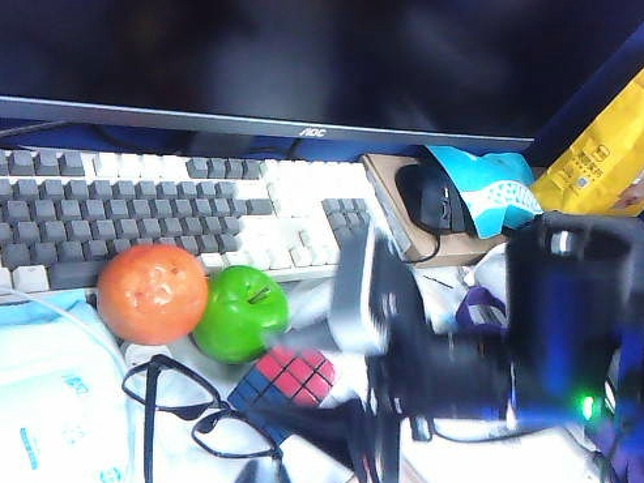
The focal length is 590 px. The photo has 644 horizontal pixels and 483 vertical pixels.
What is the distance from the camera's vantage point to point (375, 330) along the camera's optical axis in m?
0.311

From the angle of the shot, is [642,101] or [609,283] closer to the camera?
[609,283]

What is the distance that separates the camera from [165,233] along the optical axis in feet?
1.681

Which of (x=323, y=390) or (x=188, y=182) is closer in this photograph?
(x=323, y=390)

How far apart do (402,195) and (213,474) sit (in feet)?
1.380

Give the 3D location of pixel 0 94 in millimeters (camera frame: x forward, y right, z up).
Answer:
(329, -178, 81)

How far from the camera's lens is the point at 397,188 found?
754 mm

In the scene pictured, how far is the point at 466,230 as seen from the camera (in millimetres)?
757

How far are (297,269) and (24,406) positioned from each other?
0.267 meters

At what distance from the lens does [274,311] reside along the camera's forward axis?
48.5cm

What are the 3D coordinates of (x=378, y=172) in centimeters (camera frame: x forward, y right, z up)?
(75.8, 7.2, 8.8)

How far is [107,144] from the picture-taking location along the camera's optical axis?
55.3 cm

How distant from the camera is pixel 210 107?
1.333 ft

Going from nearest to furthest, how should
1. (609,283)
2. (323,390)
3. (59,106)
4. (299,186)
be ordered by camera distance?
(609,283)
(59,106)
(323,390)
(299,186)

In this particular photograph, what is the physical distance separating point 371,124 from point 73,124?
0.269 meters

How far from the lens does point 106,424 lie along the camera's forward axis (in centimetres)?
38.7

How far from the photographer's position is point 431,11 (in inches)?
16.50

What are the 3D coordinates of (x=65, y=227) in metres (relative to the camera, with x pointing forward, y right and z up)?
(0.471, -0.203, 0.011)

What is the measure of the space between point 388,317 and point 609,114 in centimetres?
63.5

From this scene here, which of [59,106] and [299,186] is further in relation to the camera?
[299,186]

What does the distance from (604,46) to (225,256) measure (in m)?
0.410

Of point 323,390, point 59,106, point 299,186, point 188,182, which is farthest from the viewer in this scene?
point 299,186

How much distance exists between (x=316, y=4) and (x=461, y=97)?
0.206 metres
